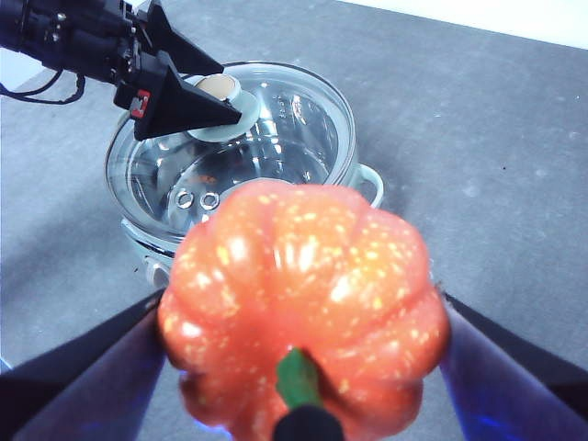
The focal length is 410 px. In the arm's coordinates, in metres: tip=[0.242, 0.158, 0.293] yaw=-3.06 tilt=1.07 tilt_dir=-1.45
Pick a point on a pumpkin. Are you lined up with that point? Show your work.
Pumpkin: pixel (303, 313)
Where the gripper would land if lowered straight down: (301, 299)
Error right in the picture ≈ 0.002 m
Error up in the picture ≈ -0.020 m
Picture right, in the arm's axes = (cos(yaw), sin(yaw)) = (cos(-3.06), sin(-3.06)) = (-0.997, -0.082)
Picture up, in the arm's axes = (-sin(yaw), cos(yaw)) = (0.082, -0.997)
Move = error right × picture right + error up × picture up = 0.002 × (-0.997, -0.082) + (-0.020) × (0.082, -0.997) = (-0.004, 0.020) m
Goal = tip + move = (0.242, 0.158) + (-0.004, 0.020) = (0.238, 0.178) m
Distance to move = √((-0.004)² + 0.020²) = 0.02040 m
Lined up (within 0.02 m)? 0.02040 ≥ 0.02, so no
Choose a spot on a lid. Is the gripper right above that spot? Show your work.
Lid: pixel (277, 139)
Where the gripper would land if lowered straight down: (301, 299)
Error right in the picture ≈ -0.042 m
Error up in the picture ≈ 0.328 m
Picture right, in the arm's axes = (cos(yaw), sin(yaw)) = (cos(-3.06), sin(-3.06)) = (-0.997, -0.082)
Picture up, in the arm's axes = (-sin(yaw), cos(yaw)) = (0.082, -0.997)
Move = error right × picture right + error up × picture up = -0.042 × (-0.997, -0.082) + 0.328 × (0.082, -0.997) = (0.069, -0.324) m
Goal = tip + move = (0.242, 0.158) + (0.069, -0.324) = (0.311, -0.166) m
Distance to move = √(0.069² + (-0.324)²) = 0.331 m
Lined up (within 0.02 m)? 0.331 ≥ 0.02, so no
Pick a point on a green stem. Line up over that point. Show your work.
Green stem: pixel (296, 378)
Where the gripper would land if lowered straight down: (301, 299)
Error right in the picture ≈ 0.001 m
Error up in the picture ≈ -0.035 m
Picture right, in the arm's axes = (cos(yaw), sin(yaw)) = (cos(-3.06), sin(-3.06)) = (-0.997, -0.082)
Picture up, in the arm's axes = (-sin(yaw), cos(yaw)) = (0.082, -0.997)
Move = error right × picture right + error up × picture up = 0.001 × (-0.997, -0.082) + (-0.035) × (0.082, -0.997) = (-0.004, 0.035) m
Goal = tip + move = (0.242, 0.158) + (-0.004, 0.035) = (0.238, 0.193) m
Distance to move = √((-0.004)² + 0.035²) = 0.035 m
Lined up before moving (within 0.02 m)? 0.035 ≥ 0.02, so no
